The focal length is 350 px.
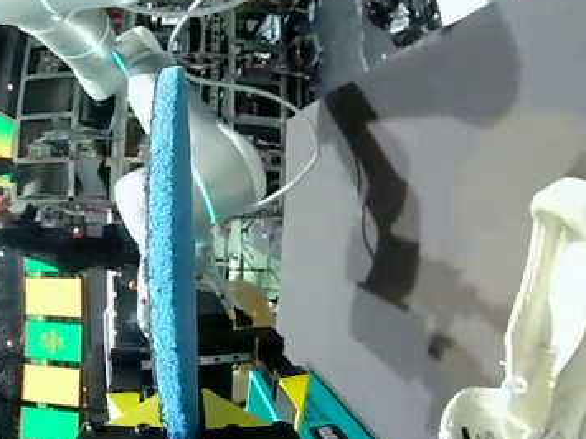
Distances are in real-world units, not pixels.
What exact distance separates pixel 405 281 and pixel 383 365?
0.455 feet

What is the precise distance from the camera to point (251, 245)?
3.876 m

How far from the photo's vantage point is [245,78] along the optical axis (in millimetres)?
2419

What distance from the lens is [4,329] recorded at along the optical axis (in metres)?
4.933

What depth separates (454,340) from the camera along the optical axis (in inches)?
15.11

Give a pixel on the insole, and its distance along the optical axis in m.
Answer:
[169,250], 0.068 m

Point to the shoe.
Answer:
(538, 349)

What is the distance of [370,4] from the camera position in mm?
1575

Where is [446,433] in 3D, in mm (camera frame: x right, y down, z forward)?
(109, 128, 180)

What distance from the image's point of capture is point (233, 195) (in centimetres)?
36.0

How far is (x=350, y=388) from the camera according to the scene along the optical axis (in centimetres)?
58.3

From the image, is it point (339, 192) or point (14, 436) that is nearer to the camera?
point (339, 192)

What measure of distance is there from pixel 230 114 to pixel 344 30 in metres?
0.978

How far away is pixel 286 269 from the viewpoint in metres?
0.957

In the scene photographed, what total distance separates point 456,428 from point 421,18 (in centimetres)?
156.5

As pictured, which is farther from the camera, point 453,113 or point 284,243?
point 284,243

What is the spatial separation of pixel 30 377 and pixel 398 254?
7.622 meters

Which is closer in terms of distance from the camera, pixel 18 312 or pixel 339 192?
pixel 339 192

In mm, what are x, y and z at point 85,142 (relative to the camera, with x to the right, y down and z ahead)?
(-1294, -537, 1926)
